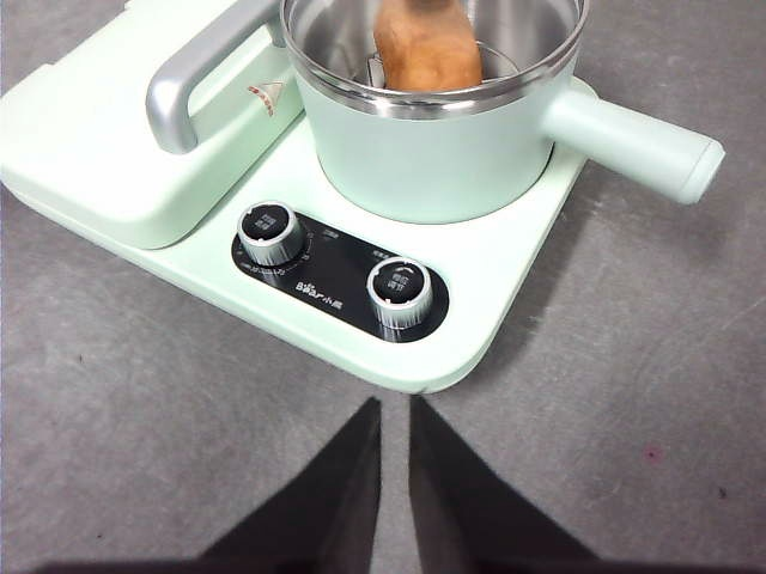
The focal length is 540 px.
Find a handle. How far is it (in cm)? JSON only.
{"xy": [668, 158], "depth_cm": 25.0}
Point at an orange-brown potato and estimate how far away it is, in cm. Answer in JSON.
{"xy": [424, 36], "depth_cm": 28.2}
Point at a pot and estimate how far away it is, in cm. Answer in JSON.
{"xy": [439, 156], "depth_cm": 27.2}
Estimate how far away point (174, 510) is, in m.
0.295
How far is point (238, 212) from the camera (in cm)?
33.3
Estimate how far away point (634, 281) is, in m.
0.352
